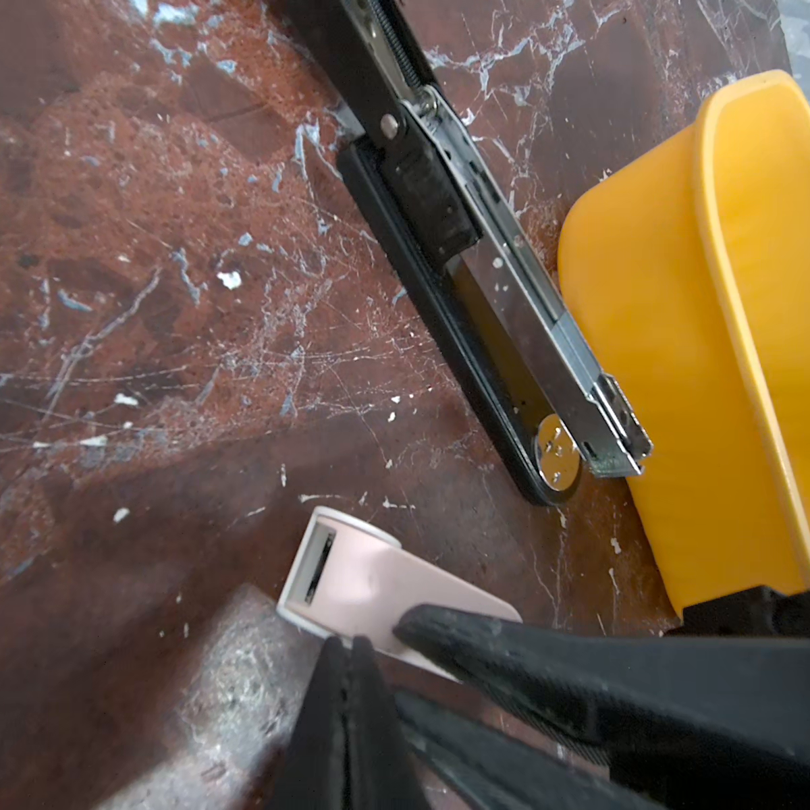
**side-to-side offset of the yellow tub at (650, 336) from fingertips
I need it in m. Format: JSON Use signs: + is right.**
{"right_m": 0.117}

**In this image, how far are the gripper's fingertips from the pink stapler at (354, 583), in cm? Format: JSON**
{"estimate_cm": 1.7}

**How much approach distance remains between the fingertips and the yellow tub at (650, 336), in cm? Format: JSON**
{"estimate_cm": 10.3}

